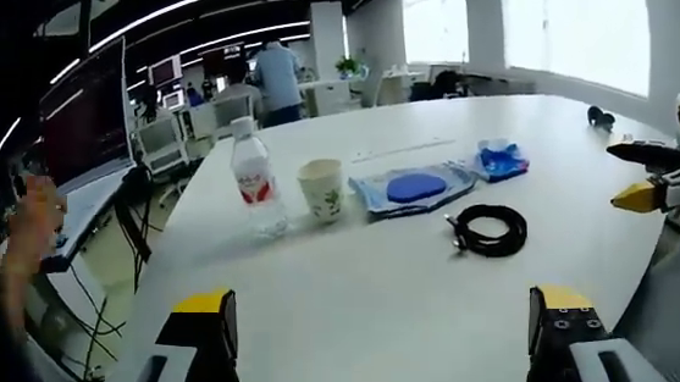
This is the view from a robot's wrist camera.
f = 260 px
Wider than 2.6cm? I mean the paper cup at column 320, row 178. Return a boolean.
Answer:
true
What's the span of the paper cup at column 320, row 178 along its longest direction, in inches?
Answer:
4in
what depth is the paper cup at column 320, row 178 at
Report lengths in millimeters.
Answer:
344mm
